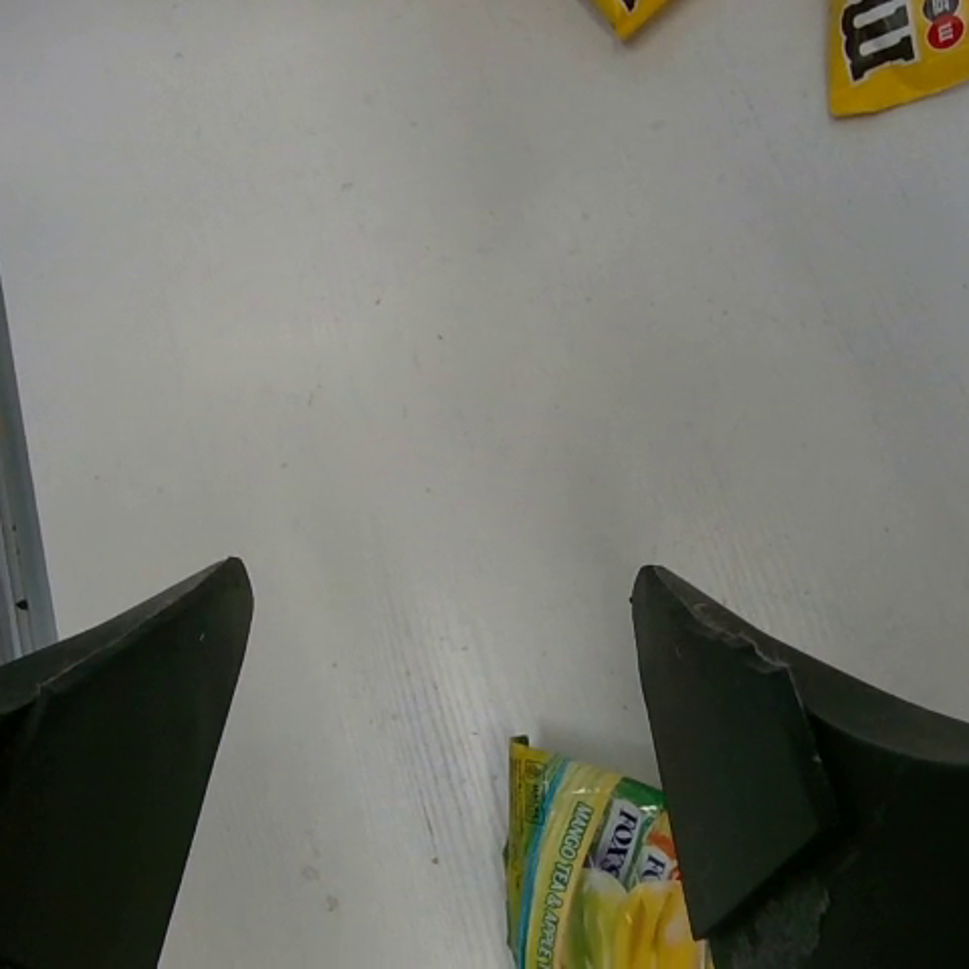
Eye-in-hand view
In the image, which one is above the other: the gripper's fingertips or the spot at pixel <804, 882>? the gripper's fingertips
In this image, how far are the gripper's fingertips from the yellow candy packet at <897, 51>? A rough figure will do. 32 cm
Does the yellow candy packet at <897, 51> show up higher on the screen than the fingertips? yes
